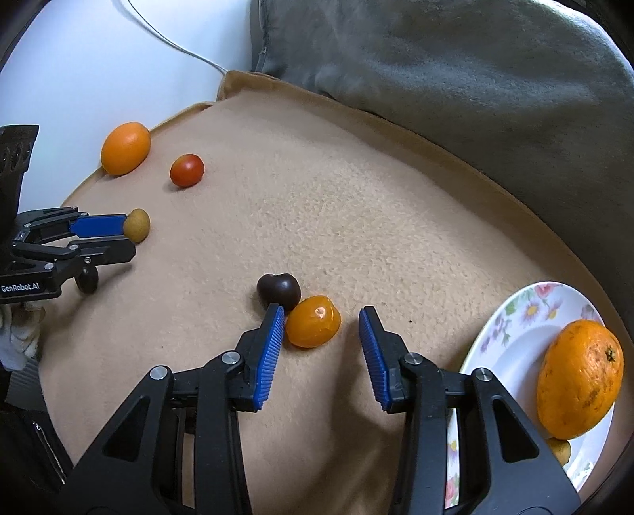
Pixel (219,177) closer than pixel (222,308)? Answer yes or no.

No.

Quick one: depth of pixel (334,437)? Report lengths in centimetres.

9.5 cm.

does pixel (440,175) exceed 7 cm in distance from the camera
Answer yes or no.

Yes.

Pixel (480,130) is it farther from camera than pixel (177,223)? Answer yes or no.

No.

